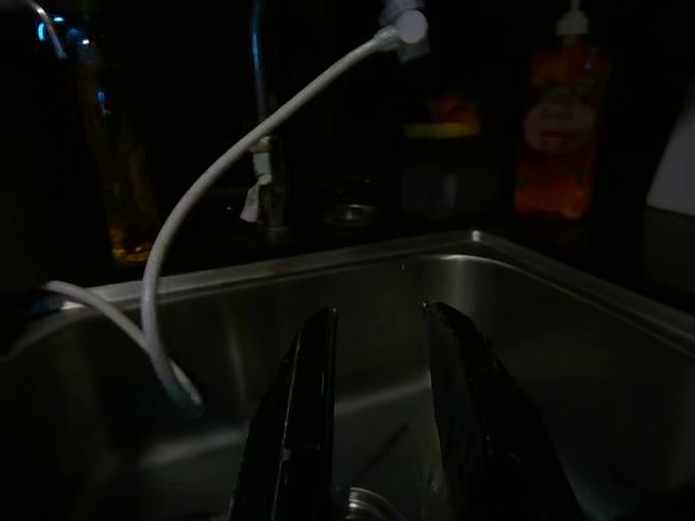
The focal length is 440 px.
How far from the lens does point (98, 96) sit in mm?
410

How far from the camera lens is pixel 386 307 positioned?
0.538 m

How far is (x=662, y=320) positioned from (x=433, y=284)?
0.242 meters

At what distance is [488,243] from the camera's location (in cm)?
55.5

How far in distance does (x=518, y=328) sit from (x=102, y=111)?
48.4cm

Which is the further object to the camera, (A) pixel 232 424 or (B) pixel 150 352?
(A) pixel 232 424

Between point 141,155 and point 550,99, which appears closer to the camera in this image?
point 141,155

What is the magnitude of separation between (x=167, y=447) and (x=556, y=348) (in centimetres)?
42.5

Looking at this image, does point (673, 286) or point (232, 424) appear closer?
point (673, 286)

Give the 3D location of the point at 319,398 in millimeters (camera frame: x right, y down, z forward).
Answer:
(-5, 24, 73)

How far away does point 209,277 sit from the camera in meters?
0.476

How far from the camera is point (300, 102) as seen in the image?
39.8 centimetres

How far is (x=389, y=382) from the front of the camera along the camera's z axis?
1.851 feet

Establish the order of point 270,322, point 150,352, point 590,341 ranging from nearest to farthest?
point 150,352
point 590,341
point 270,322

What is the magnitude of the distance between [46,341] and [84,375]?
1.90 inches

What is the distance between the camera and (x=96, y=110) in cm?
41.2

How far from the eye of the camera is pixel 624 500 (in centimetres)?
38.9

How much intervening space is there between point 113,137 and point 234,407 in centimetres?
31.8

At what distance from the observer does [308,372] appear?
78mm

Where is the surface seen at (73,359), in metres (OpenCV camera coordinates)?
(-0.255, 0.099, 0.404)

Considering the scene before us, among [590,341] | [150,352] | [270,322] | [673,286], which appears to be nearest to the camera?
[150,352]

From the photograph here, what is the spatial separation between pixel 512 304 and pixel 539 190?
0.517ft

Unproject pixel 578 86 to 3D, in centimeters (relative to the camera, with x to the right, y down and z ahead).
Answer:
(26.2, -19.1, 49.3)
